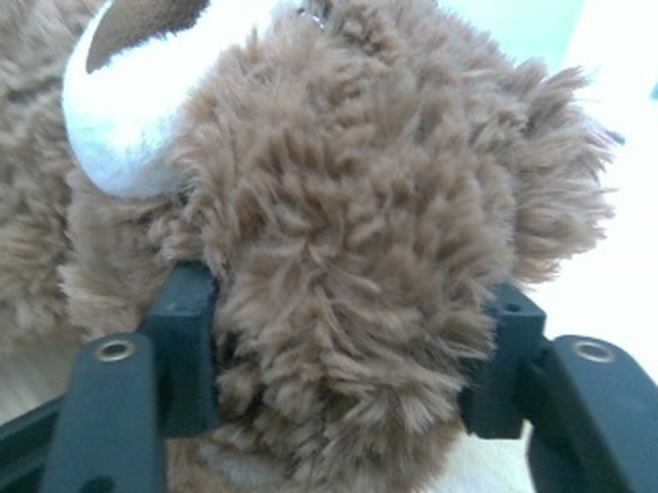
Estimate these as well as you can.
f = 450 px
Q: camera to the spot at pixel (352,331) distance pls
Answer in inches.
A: 3.1 inches
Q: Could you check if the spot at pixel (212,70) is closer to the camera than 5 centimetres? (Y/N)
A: N
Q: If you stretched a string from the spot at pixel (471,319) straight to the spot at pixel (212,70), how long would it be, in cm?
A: 6.9 centimetres
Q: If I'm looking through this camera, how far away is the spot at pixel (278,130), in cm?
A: 8.3 centimetres
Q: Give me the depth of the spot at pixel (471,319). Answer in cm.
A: 7.9 centimetres
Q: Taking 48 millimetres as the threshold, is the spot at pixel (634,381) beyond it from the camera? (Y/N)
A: Y
